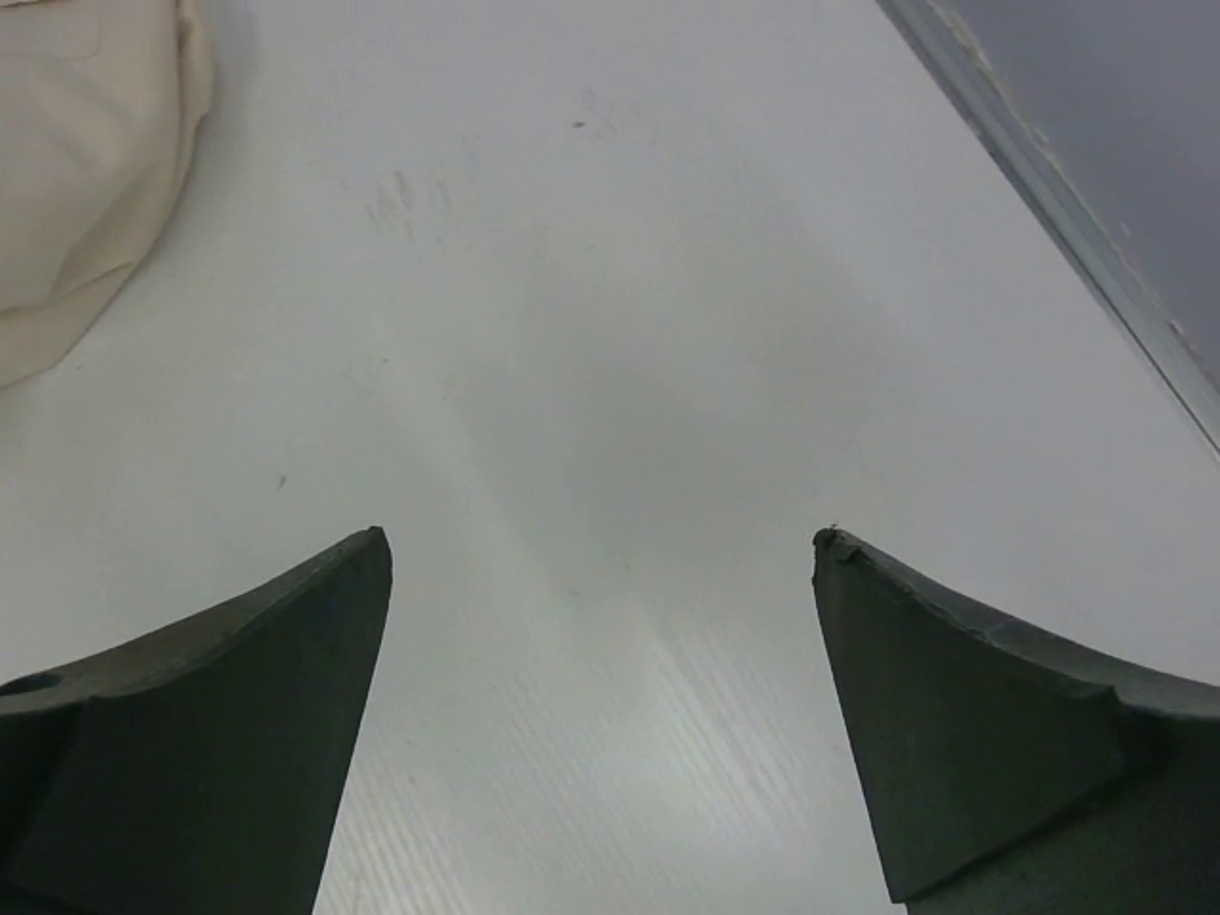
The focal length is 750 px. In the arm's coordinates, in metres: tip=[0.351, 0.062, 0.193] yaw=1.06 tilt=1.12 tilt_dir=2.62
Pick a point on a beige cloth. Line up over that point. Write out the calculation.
Beige cloth: pixel (103, 77)
Going straight down, the gripper lands at: (592, 594)
Offset right in the image ~ -0.204 m
Offset up in the image ~ 0.207 m
Image right, in the arm's axes = (cos(yaw), sin(yaw)) = (cos(1.06), sin(1.06)) = (0.489, 0.872)
Image up, in the arm's axes = (-sin(yaw), cos(yaw)) = (-0.872, 0.489)
Move = offset right * image right + offset up * image up = -0.204 * (0.489, 0.872) + 0.207 * (-0.872, 0.489) = (-0.280, -0.077) m
Target = tip + move = (0.351, 0.062) + (-0.280, -0.077) = (0.071, -0.015) m
Distance to move = sqrt((-0.280)**2 + (-0.077)**2) = 0.290 m
Lined up already (within 0.02 m)? 0.290 >= 0.02, so no
